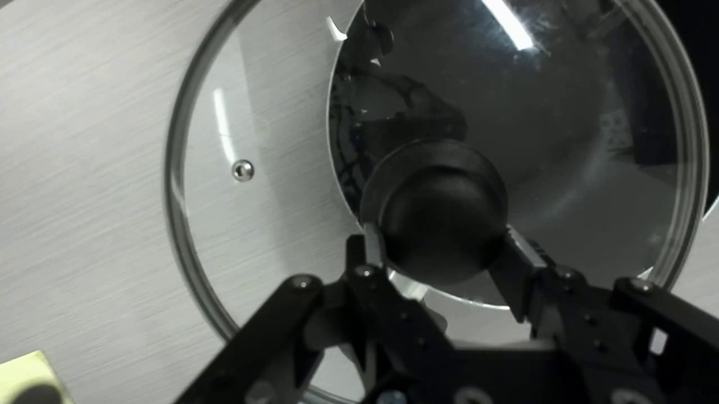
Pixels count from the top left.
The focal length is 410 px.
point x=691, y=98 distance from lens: 0.182 m
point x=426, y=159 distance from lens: 0.155 m
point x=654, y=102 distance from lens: 0.185 m
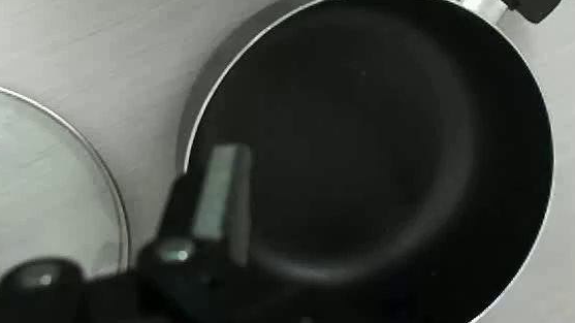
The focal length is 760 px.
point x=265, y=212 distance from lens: 0.571 m
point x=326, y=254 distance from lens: 0.587 m
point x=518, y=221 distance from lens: 0.518 m
